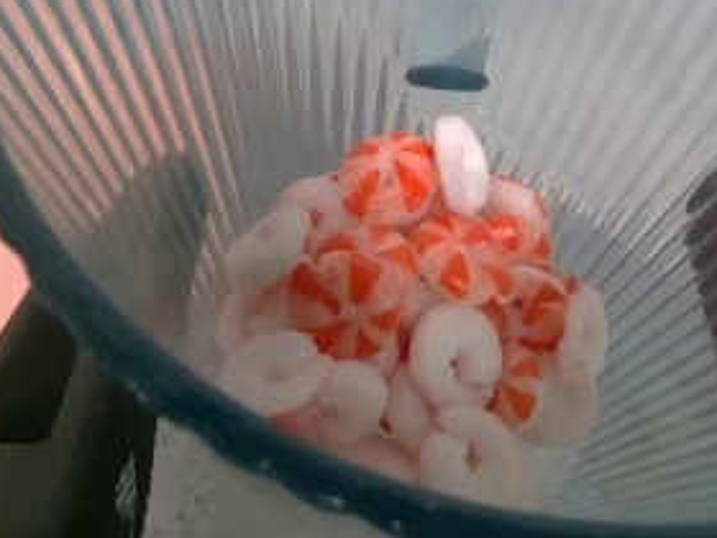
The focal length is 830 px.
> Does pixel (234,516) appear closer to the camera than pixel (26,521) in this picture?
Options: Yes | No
No
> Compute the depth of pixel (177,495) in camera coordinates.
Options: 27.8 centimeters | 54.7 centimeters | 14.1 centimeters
27.8 centimeters
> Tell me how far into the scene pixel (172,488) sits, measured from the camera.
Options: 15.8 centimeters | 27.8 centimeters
27.8 centimeters
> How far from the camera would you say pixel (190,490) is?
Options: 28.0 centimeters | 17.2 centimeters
28.0 centimeters
